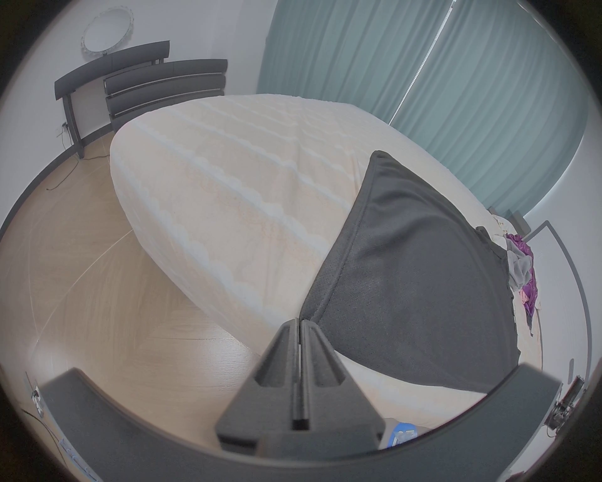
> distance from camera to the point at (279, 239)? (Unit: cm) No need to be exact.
~14 cm.
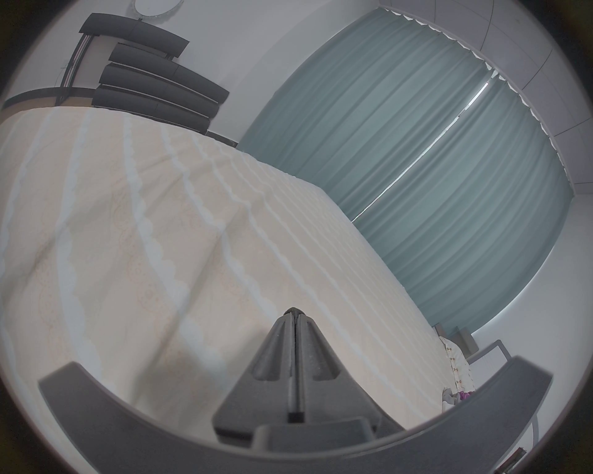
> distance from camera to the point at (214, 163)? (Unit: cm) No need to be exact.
~28 cm.
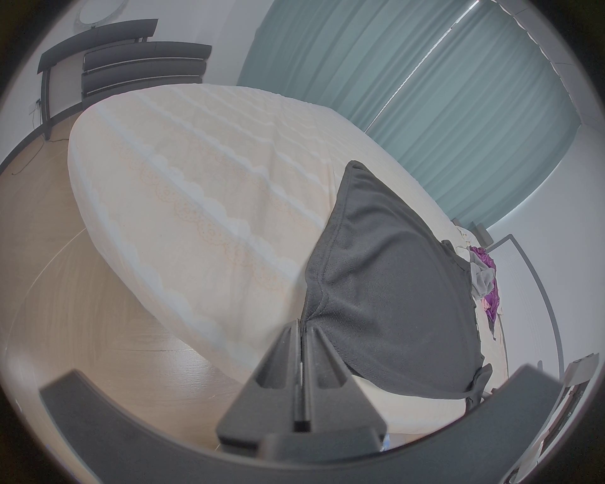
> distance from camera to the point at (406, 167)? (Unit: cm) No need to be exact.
~130 cm.
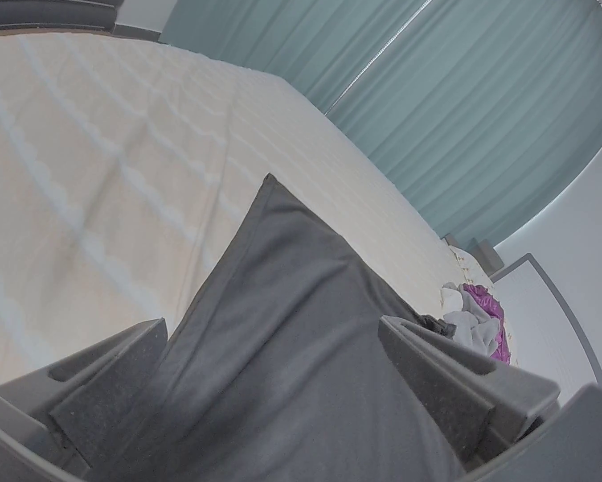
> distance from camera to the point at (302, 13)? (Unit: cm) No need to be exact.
~110 cm.
